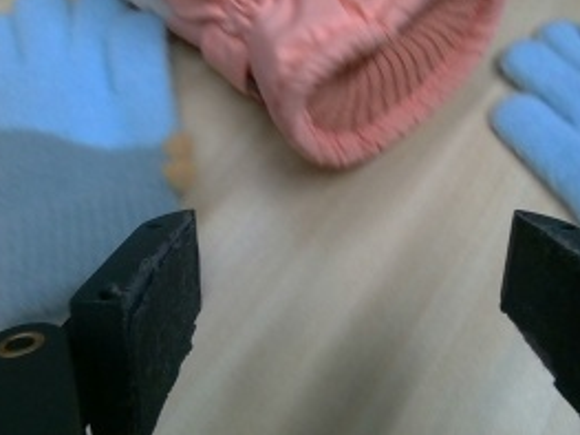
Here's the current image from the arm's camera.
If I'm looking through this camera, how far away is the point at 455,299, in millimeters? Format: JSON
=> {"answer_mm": 139}
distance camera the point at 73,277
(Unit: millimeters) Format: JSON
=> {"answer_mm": 125}
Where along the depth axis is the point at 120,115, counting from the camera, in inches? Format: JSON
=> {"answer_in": 6.2}
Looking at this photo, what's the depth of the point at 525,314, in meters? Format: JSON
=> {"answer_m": 0.090}
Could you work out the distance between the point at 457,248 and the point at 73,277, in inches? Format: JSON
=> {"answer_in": 4.3}
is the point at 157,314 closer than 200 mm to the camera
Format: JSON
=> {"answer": true}
